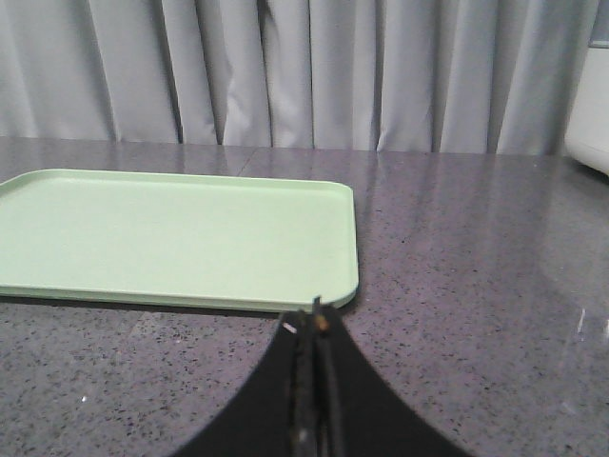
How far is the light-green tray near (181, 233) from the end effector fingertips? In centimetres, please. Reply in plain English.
32 cm away.
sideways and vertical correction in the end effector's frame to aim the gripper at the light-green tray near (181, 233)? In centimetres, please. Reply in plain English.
It's 11 cm to the left and 9 cm down.
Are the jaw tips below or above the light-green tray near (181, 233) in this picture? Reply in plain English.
In the picture, the jaw tips are below the light-green tray near (181, 233).
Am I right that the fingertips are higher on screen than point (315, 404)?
Yes.
